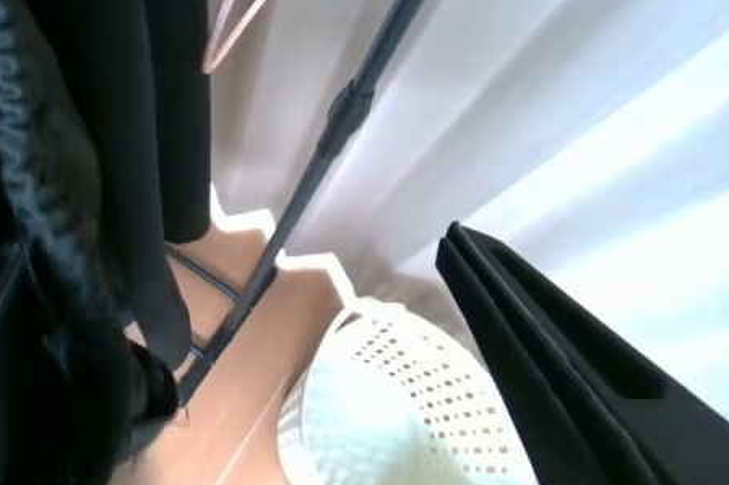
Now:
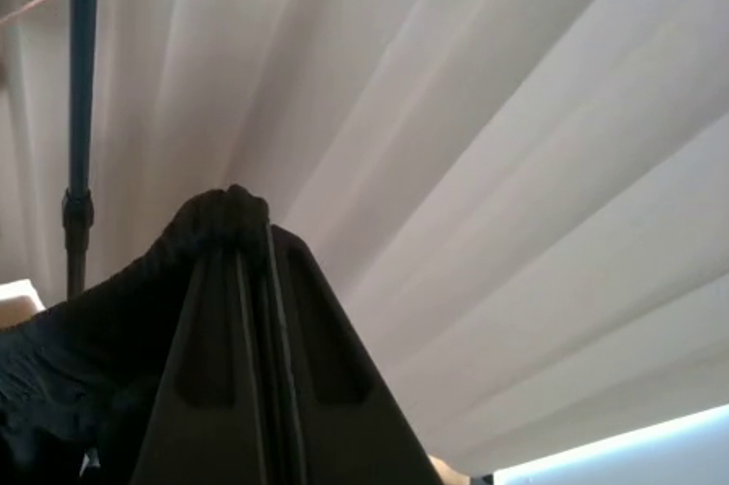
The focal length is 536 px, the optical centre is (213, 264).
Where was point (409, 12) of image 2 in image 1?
out of view
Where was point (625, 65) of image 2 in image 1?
out of view
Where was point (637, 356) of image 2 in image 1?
out of view
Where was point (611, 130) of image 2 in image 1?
out of view
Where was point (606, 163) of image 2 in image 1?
out of view
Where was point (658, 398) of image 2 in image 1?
out of view
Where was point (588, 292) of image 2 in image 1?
out of view
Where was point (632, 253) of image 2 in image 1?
out of view
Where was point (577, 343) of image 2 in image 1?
out of view
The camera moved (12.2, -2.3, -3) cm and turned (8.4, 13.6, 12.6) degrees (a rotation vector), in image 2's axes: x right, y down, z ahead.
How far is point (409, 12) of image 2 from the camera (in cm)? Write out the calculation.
Match in image 1: out of view, so can't triangulate
Depth by eye ≈ 57.3 cm
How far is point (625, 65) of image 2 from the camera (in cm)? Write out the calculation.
Match in image 1: out of view, so can't triangulate
Depth by eye ≈ 54.5 cm
